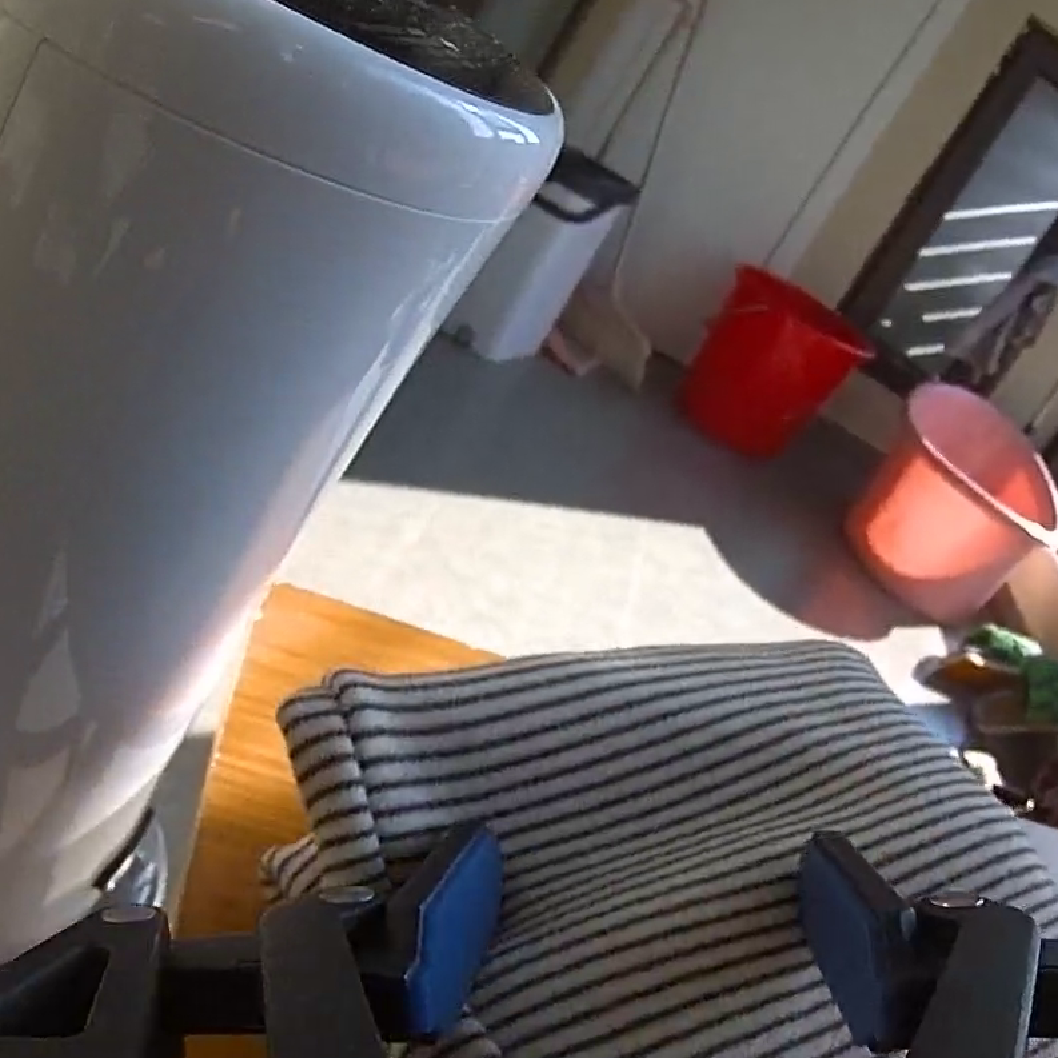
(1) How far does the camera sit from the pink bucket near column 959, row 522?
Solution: Depth: 175.3 cm.
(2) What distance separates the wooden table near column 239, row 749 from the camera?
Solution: Around 19.3 cm.
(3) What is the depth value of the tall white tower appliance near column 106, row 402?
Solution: I'd estimate 10.3 cm.
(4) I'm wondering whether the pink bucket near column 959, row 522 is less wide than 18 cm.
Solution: no
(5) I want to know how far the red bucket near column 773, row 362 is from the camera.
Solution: 189.7 cm.
